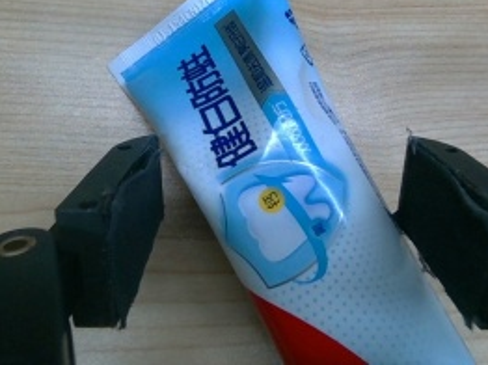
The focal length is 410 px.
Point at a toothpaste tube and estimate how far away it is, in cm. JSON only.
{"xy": [218, 73], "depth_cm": 11.2}
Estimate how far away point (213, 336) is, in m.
0.111
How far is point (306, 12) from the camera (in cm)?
14.2
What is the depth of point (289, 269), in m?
0.087
